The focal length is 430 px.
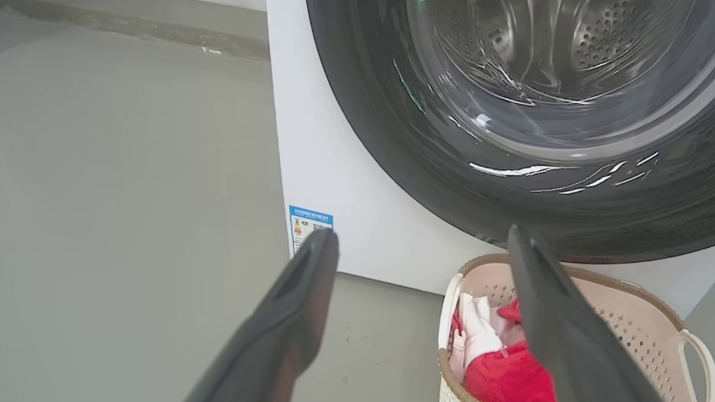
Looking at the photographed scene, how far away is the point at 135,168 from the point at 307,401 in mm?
536

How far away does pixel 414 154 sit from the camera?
0.481 m

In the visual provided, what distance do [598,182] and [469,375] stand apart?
0.267m

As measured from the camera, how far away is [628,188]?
1.430ft

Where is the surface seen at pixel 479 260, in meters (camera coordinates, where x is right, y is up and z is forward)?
(0.159, -0.077, 0.543)

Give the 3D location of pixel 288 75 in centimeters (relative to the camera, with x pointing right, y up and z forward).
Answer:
(-7.8, 14.6, 51.5)

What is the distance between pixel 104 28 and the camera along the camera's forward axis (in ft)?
4.186

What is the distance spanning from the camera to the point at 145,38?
126.0cm

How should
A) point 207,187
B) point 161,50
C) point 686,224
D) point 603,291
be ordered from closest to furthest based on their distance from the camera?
point 686,224 < point 603,291 < point 207,187 < point 161,50

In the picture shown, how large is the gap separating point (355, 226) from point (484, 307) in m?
0.217

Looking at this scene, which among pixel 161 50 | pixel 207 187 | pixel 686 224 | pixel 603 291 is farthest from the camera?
pixel 161 50

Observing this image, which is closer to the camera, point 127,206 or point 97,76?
point 127,206

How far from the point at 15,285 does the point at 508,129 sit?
673 mm

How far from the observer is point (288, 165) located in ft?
1.941

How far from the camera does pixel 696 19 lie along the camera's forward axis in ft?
1.231

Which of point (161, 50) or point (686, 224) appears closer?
point (686, 224)

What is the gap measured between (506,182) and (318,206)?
0.862 feet

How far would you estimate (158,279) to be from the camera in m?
0.654

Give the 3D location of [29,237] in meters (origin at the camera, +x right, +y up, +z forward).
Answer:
(-0.474, -0.053, 0.687)

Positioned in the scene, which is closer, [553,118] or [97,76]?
[553,118]

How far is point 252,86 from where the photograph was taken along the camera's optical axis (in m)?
1.109

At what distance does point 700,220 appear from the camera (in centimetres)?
39.6

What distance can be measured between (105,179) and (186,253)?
234 millimetres
